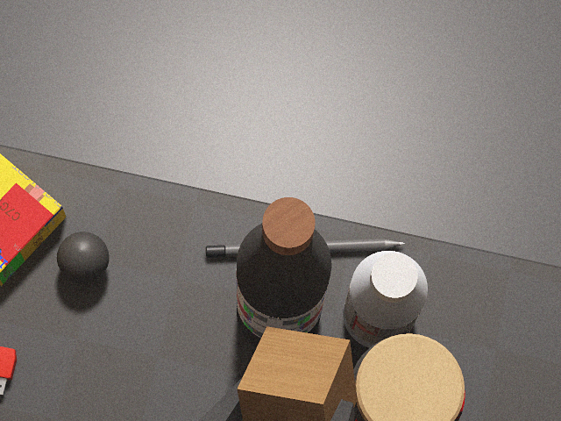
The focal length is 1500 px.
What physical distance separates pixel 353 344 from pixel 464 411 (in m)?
0.091

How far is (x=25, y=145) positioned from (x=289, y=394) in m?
1.210

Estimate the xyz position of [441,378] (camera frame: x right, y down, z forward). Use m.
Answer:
(0.099, 0.103, 0.922)

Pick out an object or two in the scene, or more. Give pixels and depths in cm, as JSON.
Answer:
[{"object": "cube", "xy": [296, 377], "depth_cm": 84.8}]

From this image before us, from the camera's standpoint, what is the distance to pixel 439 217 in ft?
6.466

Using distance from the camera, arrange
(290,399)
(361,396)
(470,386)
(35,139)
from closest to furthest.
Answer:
1. (290,399)
2. (361,396)
3. (470,386)
4. (35,139)

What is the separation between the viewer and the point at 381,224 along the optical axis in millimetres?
1966

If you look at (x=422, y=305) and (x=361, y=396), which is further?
(x=422, y=305)

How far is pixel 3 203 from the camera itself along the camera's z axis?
1.063 meters

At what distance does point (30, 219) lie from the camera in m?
1.060

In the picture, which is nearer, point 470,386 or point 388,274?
point 388,274

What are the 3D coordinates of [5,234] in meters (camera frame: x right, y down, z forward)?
(-0.194, 0.017, 1.057)

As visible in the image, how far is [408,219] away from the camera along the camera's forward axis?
1969 millimetres

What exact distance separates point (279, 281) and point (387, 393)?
3.77 inches

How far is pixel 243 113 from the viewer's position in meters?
2.005

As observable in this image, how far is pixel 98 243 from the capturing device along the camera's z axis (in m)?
1.054

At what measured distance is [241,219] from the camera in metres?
1.093

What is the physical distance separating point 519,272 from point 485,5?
1031mm
